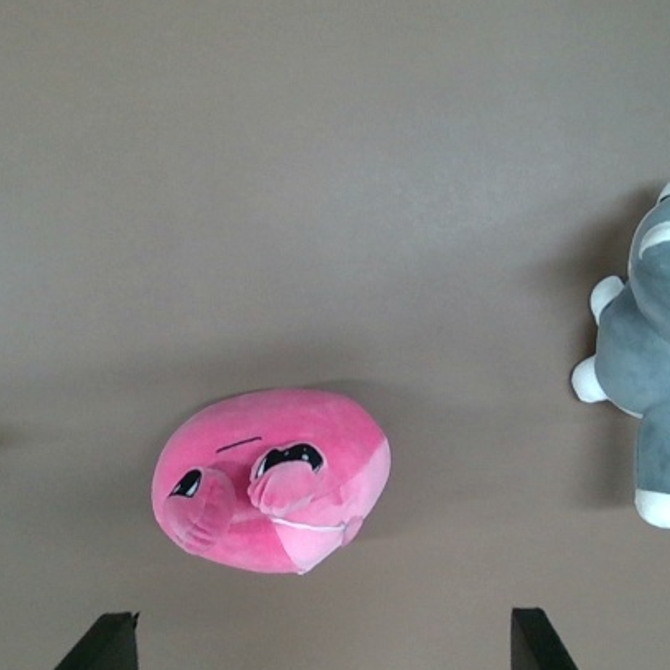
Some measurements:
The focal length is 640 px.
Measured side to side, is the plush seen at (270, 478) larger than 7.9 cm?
yes
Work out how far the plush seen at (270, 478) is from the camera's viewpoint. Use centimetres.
39.3 cm
